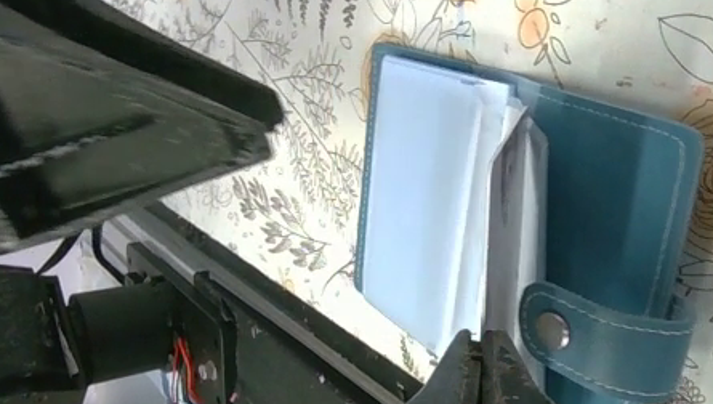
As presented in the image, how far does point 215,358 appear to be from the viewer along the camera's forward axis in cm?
45.5

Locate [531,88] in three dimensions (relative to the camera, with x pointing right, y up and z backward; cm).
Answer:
(5.1, 3.3, -19.9)

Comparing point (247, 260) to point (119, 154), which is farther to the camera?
point (247, 260)

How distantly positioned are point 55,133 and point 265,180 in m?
0.167

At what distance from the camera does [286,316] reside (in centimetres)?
38.5

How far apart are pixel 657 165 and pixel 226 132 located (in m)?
0.135

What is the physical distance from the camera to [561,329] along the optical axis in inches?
6.30

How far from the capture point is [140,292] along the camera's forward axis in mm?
503

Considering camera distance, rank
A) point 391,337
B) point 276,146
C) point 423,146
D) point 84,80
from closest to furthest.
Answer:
point 84,80 < point 423,146 < point 391,337 < point 276,146

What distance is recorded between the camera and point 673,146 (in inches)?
5.86

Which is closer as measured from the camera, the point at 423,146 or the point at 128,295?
the point at 423,146

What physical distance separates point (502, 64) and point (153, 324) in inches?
13.87

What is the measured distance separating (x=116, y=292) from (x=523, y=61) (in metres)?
0.368

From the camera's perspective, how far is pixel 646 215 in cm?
15.8

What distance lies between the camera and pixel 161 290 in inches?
20.11

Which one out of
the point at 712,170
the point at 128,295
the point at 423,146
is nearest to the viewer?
the point at 712,170

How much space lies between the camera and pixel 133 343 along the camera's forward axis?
1.598 feet

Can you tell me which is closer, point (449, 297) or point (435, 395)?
point (435, 395)

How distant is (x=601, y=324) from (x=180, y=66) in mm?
172

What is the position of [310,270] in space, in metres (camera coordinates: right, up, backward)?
(-0.021, -0.034, -0.350)

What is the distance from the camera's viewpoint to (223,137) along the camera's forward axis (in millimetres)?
231

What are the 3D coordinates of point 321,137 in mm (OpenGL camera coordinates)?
(-14, 29, -328)

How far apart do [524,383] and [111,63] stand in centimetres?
16.4
